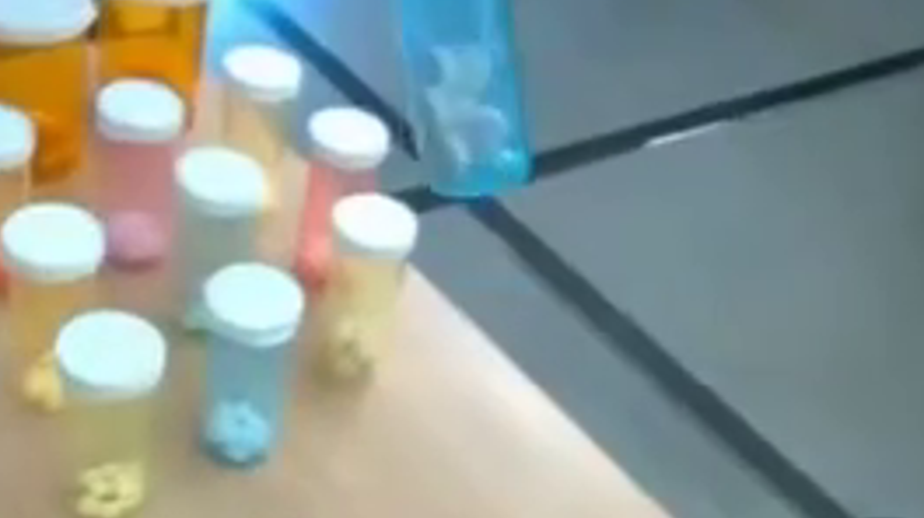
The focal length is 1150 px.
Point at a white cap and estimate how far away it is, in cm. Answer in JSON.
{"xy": [50, 236], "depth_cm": 30.8}
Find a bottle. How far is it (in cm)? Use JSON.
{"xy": [138, 106], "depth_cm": 35.7}
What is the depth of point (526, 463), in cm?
37.6
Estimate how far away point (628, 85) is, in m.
2.637
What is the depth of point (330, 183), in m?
0.374
